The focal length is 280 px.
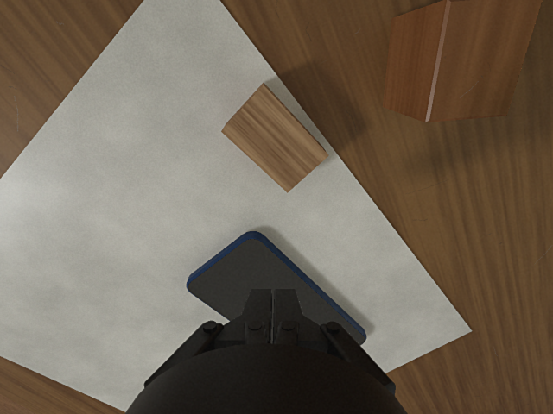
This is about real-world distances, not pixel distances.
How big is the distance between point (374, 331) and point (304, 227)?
0.421 feet

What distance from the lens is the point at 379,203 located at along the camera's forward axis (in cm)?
18.4

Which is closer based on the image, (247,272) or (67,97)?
(67,97)

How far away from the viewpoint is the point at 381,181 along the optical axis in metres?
0.177

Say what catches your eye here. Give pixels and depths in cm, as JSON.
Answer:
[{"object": "block", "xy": [275, 139], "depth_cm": 14.0}, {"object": "phone", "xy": [263, 271], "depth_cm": 19.5}]

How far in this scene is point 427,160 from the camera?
0.171 metres

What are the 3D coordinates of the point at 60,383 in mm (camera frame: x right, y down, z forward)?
(-203, 166, 258)

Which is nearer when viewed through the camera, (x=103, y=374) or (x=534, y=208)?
(x=534, y=208)

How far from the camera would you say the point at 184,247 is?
192 mm

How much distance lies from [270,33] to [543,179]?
19.6 cm

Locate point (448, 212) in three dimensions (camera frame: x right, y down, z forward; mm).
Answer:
(118, 4, 190)

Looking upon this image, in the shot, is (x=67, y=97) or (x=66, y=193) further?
(x=66, y=193)

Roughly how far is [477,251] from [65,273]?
0.994 feet

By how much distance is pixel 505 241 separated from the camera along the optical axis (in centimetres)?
20.4

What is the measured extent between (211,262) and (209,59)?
0.125 metres

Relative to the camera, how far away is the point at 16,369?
0.809ft

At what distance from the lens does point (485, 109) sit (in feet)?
0.365

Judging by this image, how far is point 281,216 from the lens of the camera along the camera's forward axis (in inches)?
7.24
